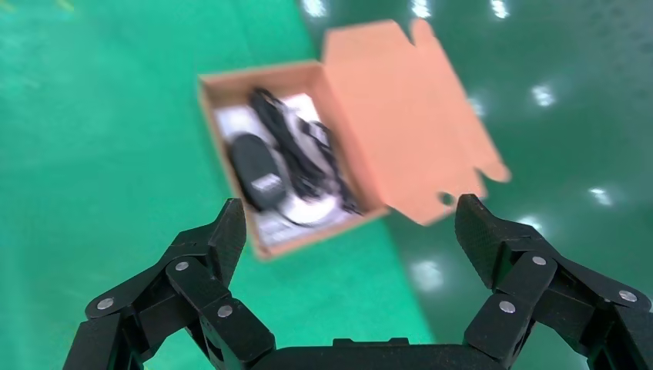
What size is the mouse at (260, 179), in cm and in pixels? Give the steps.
Real size ≈ 10.7 cm
Endpoints: (235, 137), (276, 206)
Size in the image = sqrt((276 - 235)^2 + (206 - 137)^2) = 80 px
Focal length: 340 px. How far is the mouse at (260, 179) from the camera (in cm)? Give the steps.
Depth = focal length * real size / size in the image = 340 * 10.7 / 80 = 45.5 cm
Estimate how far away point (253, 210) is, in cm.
44.4
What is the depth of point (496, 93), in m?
0.633
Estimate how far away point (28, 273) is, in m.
0.335
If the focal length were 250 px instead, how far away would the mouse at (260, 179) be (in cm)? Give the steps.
Depth = focal length * real size / size in the image = 250 * 10.7 / 80 = 33.4 cm
